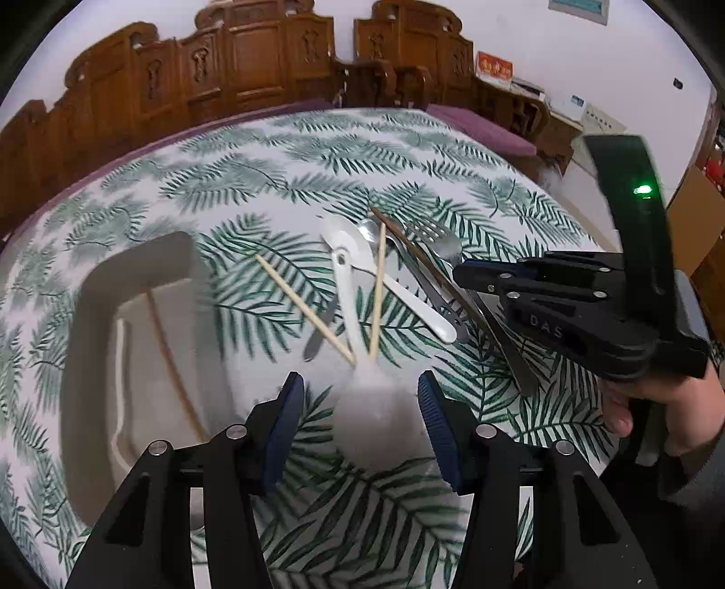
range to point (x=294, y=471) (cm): 14.4
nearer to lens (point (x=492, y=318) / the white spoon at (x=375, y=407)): white spoon at (x=375, y=407)
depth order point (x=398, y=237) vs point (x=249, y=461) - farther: point (x=398, y=237)
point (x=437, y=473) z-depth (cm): 14.9
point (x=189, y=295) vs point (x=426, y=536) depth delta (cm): 8.7
